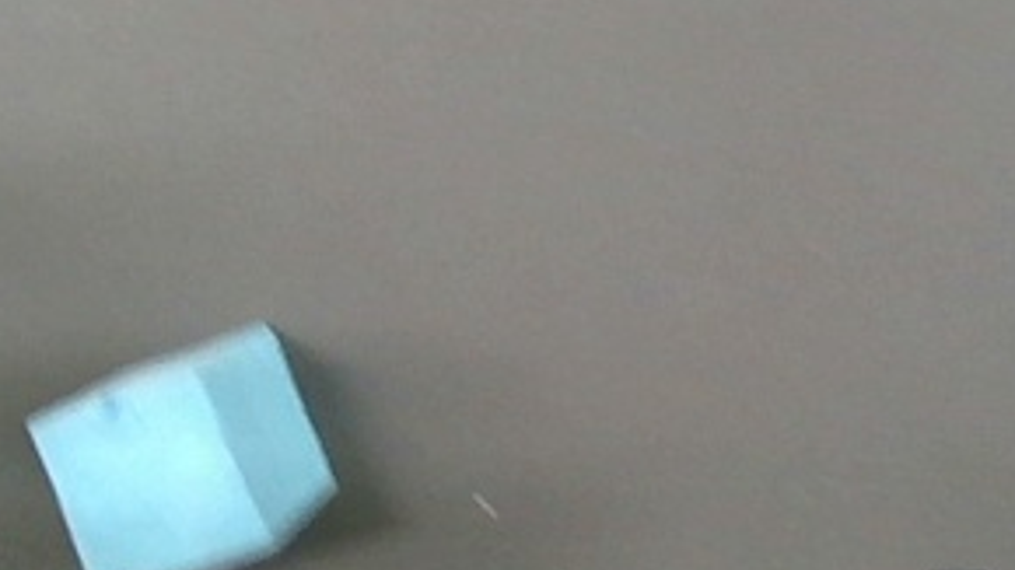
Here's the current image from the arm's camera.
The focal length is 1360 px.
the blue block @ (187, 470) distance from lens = 40.5 centimeters
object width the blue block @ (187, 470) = 8.0 centimeters
